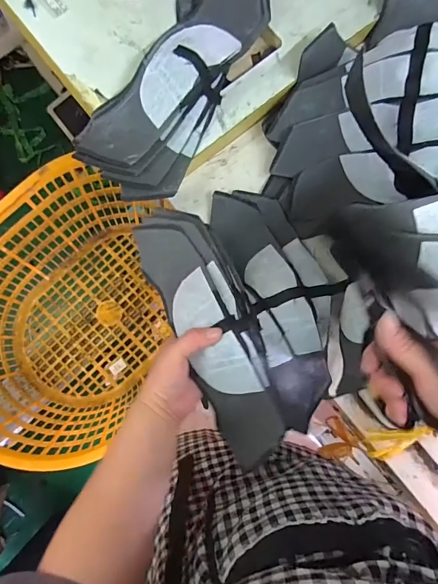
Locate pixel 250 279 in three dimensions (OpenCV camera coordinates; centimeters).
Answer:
(3.8, -1.6, 47.5)

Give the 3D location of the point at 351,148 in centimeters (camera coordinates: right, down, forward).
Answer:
(15.6, -17.1, 46.7)

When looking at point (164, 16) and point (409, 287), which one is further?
point (164, 16)

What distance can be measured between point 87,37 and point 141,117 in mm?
141

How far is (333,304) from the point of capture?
486 millimetres

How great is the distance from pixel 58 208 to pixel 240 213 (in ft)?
1.500

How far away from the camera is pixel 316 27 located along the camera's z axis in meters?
0.516

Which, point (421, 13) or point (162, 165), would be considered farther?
point (421, 13)

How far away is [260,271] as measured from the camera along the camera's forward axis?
47.6 cm

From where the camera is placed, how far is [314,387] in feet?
1.569

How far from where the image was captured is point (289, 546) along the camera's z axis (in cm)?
31.1

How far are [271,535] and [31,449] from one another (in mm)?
510

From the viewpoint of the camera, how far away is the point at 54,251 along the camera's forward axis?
2.852ft

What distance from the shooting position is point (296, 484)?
1.272 feet

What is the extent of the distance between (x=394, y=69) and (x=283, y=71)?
0.488 ft

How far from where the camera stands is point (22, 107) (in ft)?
3.865

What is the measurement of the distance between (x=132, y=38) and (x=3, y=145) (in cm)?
93.1

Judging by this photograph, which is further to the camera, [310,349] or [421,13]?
[421,13]

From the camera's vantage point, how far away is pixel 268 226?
1.649 ft

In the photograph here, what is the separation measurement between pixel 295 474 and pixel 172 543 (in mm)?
154

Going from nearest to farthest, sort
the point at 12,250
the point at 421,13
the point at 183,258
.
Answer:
the point at 183,258
the point at 421,13
the point at 12,250

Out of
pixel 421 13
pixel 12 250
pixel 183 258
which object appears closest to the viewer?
pixel 183 258

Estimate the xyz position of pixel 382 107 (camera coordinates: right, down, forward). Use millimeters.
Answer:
(166, -188, 404)
